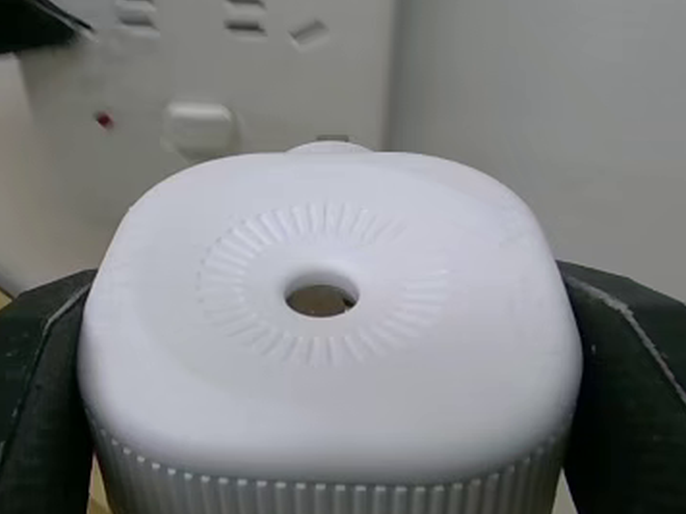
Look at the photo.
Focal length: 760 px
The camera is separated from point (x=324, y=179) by 10.3 centimetres.
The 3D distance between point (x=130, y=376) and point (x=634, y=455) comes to 5.0 centimetres.
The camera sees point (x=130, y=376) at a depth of 7.5 centimetres.
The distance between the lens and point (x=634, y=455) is 7.7 centimetres.
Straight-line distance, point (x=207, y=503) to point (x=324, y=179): 4.7 centimetres.
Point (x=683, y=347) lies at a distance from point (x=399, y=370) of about 2.6 centimetres.
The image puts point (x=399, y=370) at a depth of 7.7 centimetres.
